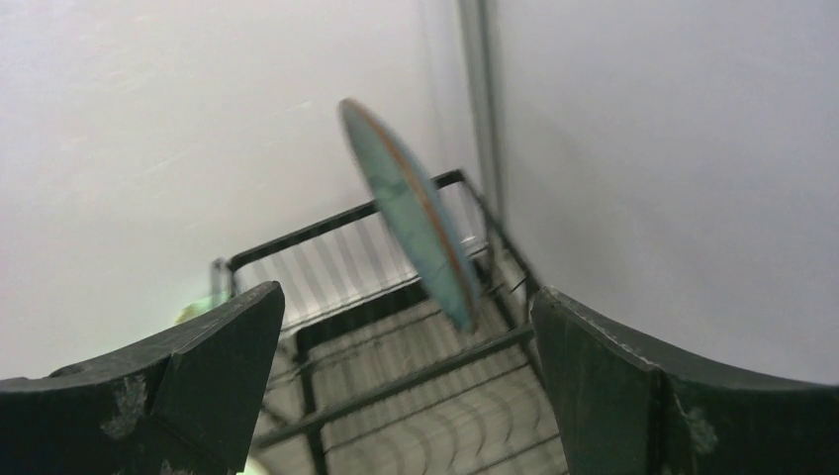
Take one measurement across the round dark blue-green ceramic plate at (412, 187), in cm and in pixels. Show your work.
Actual span ≈ 17.4 cm
Edge pixels: (348, 99), (475, 315)
Span in the image = sqrt((475 - 348)^2 + (315 - 99)^2) = 251 px
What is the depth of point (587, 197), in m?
0.403
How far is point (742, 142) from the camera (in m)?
0.226
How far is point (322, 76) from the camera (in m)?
0.448
